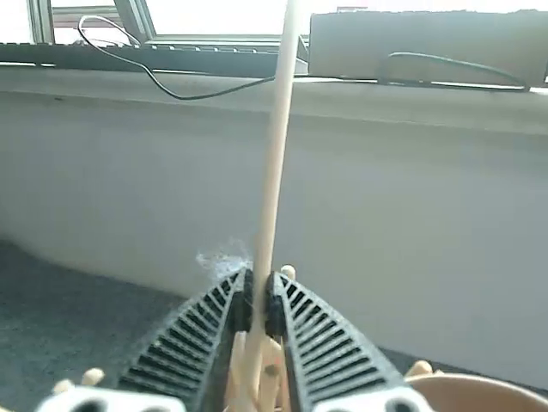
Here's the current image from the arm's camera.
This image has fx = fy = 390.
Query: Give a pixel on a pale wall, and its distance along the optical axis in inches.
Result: (411, 196), 14.0 inches
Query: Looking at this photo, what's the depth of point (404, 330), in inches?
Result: 15.7
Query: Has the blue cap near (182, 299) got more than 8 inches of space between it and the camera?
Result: blue cap not found
